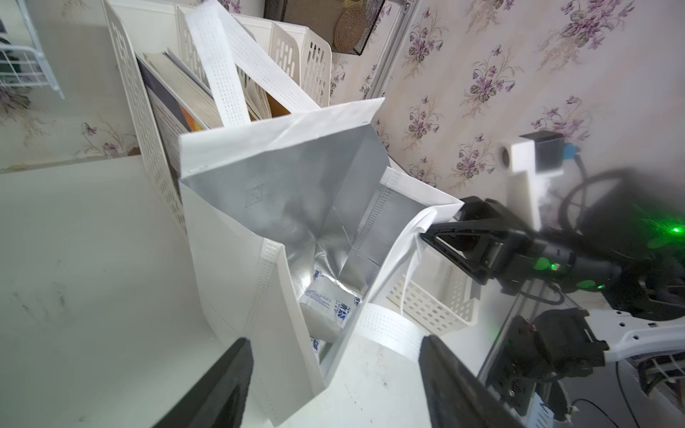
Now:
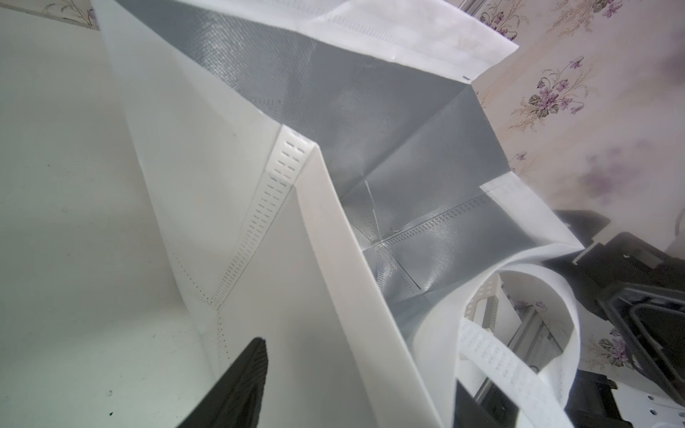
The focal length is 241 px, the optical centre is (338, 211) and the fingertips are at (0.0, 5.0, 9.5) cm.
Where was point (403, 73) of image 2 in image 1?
[327, 139]
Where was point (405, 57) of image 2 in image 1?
[324, 132]
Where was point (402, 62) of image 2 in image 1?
[324, 135]
